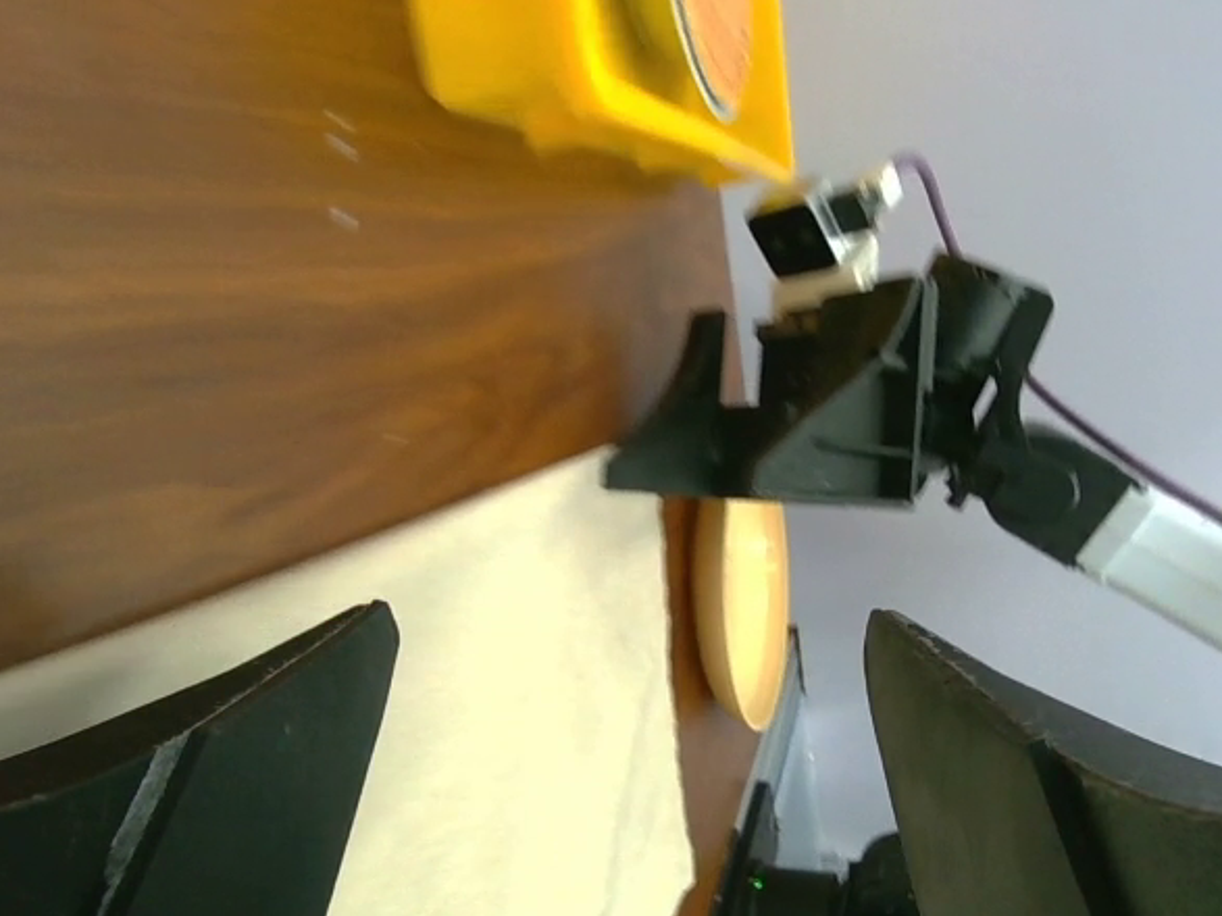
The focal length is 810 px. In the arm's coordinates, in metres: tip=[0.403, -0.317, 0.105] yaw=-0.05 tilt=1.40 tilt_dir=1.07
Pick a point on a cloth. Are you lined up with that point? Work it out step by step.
Cloth: at (517, 856)
Spot straight below the gripper: (248, 638)
Error right in the image ≈ 0.131 m
Error up in the image ≈ -0.067 m
Image right, in the arm's axes = (cos(yaw), sin(yaw)) = (cos(-0.05), sin(-0.05)) = (0.999, -0.050)
Image up, in the arm's axes = (-sin(yaw), cos(yaw)) = (0.050, 0.999)
Move = error right × image right + error up × image up = 0.131 × (0.999, -0.050) + (-0.067) × (0.050, 0.999) = (0.128, -0.073) m
Goal = tip + move = (0.403, -0.317) + (0.128, -0.073) = (0.531, -0.390) m
Distance to move = √(0.128² + (-0.073)²) = 0.147 m
Lined up (within 0.02 m)? 0.147 ≥ 0.02, so no
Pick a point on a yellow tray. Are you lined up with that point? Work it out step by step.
Yellow tray: at (548, 61)
Spot straight below the gripper: (248, 638)
Error right in the image ≈ 0.030 m
Error up in the image ≈ 0.163 m
Image right, in the arm's axes = (cos(yaw), sin(yaw)) = (cos(-0.05), sin(-0.05)) = (0.999, -0.050)
Image up, in the arm's axes = (-sin(yaw), cos(yaw)) = (0.050, 0.999)
Move = error right × image right + error up × image up = 0.030 × (0.999, -0.050) + 0.163 × (0.050, 0.999) = (0.038, 0.161) m
Goal = tip + move = (0.403, -0.317) + (0.038, 0.161) = (0.441, -0.156) m
Distance to move = √(0.038² + 0.161²) = 0.165 m
Lined up (within 0.02 m)? 0.165 ≥ 0.02, so no
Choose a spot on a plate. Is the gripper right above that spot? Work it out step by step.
Plate: at (744, 581)
Spot straight below the gripper: (248, 638)
Error right in the image ≈ 0.405 m
Error up in the image ≈ 0.066 m
Image right, in the arm's axes = (cos(yaw), sin(yaw)) = (cos(-0.05), sin(-0.05)) = (0.999, -0.050)
Image up, in the arm's axes = (-sin(yaw), cos(yaw)) = (0.050, 0.999)
Move = error right × image right + error up × image up = 0.405 × (0.999, -0.050) + 0.066 × (0.050, 0.999) = (0.408, 0.046) m
Goal = tip + move = (0.403, -0.317) + (0.408, 0.046) = (0.811, -0.271) m
Distance to move = √(0.408² + 0.046²) = 0.411 m
Lined up (within 0.02 m)? 0.411 ≥ 0.02, so no
